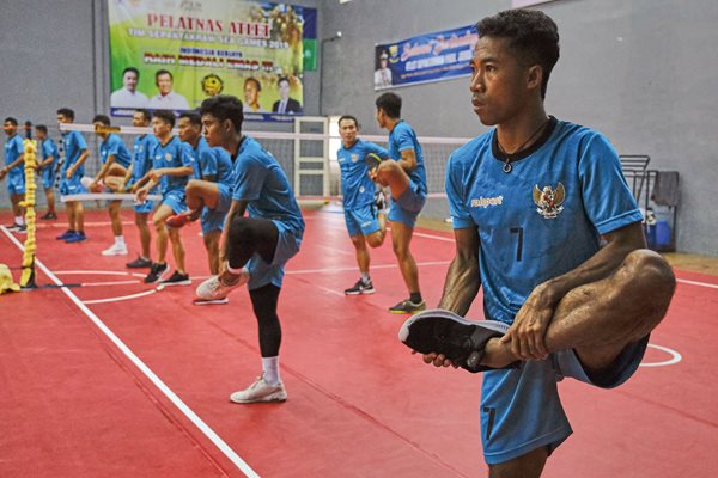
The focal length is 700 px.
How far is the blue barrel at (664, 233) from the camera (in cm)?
1100.0
